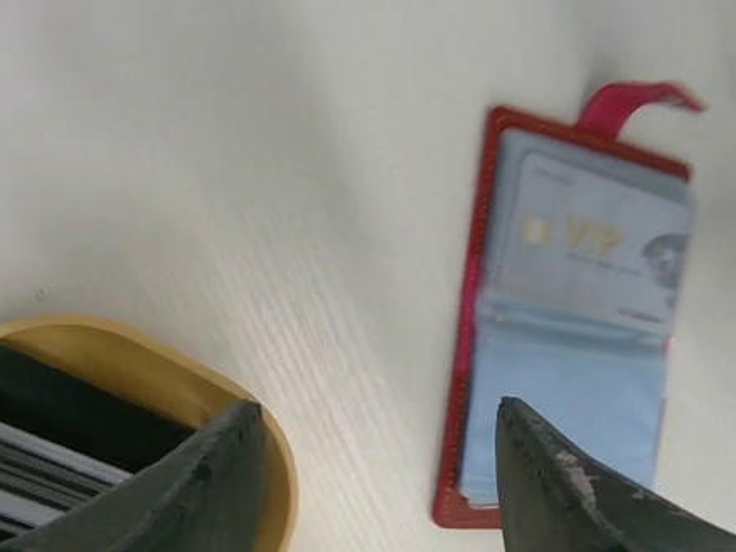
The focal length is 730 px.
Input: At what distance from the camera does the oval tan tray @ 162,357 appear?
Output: About 8.7 inches.
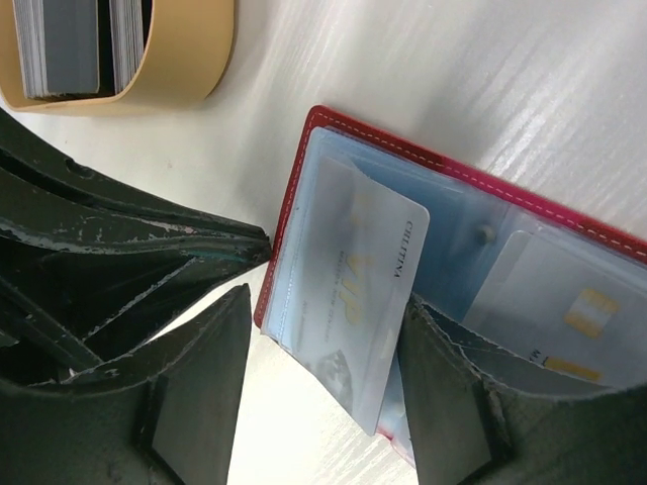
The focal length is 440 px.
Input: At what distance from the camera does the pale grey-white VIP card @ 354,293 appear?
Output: About 5.8 inches.
